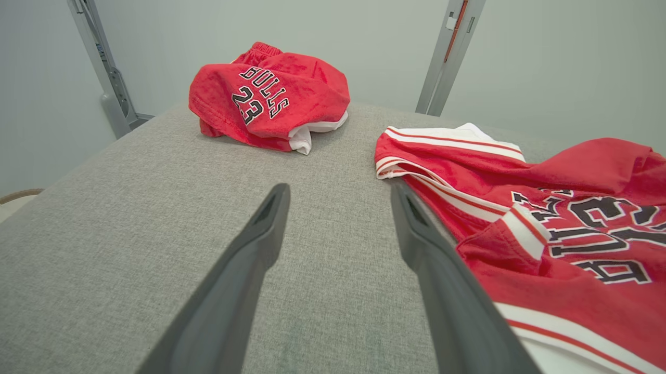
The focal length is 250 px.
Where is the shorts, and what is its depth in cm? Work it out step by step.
Position in the image: (270, 98)
Endpoints: (193, 80), (348, 114)
Apparent span = √((348 − 193)² + (114 − 80)²) = 159 px
True span ≈ 17.7 cm
Depth = focal length × true span ÷ apparent span = 250 × 17.7 ÷ 159 = 27.8 cm
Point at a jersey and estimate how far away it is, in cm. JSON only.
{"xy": [572, 171], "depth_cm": 25.0}
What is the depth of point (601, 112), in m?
0.646
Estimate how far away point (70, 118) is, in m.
0.556
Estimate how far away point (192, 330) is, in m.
0.054
